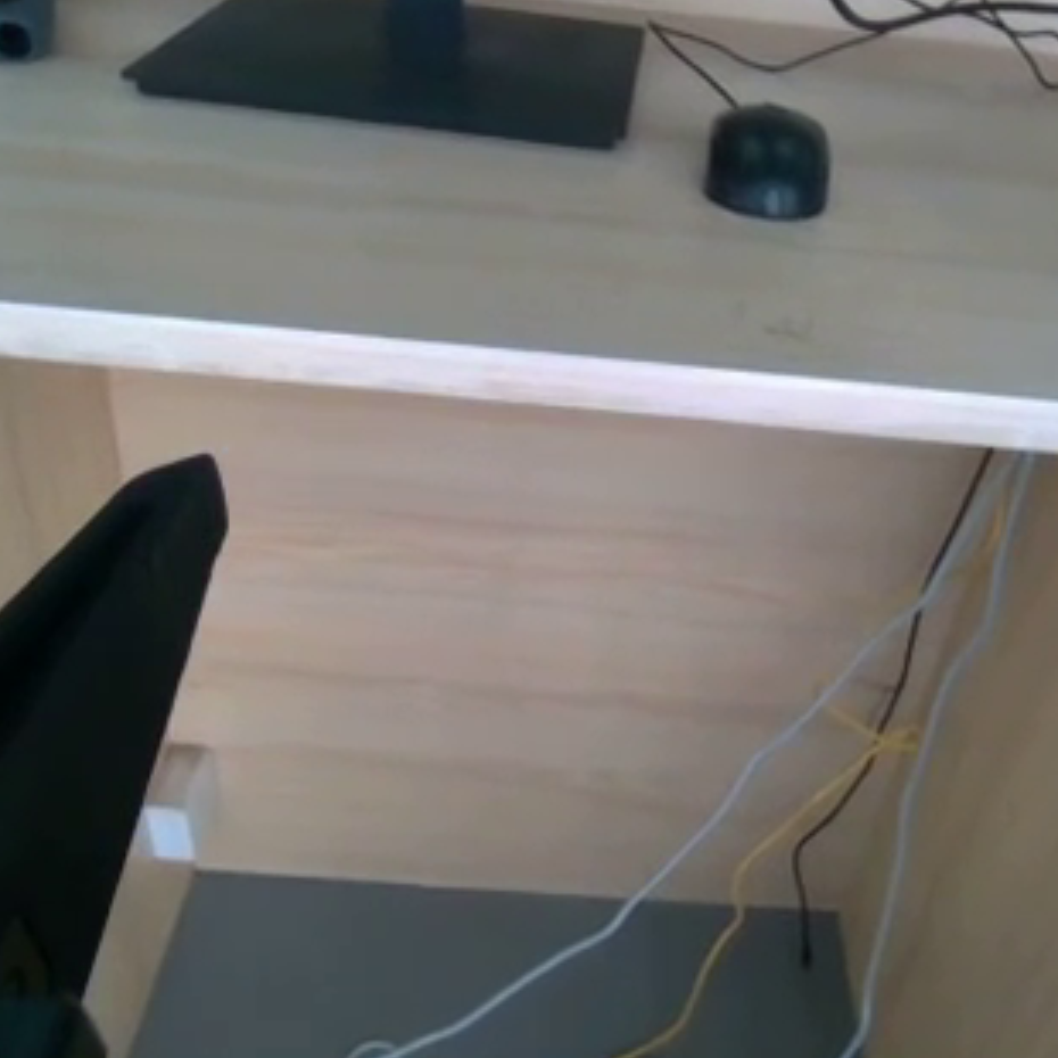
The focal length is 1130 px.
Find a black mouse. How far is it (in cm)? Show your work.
Position in the image: (769, 162)
Opposite edges: (711, 163), (827, 163)
Size in pixels = 827 - 711 = 116 px
Physical size ≈ 4.7 cm
Distance from the camera = focal length × physical size / size in pixels = 1130 × 4.7 / 116 = 45.8 cm
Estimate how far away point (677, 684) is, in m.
1.038
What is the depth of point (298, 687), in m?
1.057
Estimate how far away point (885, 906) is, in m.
1.084
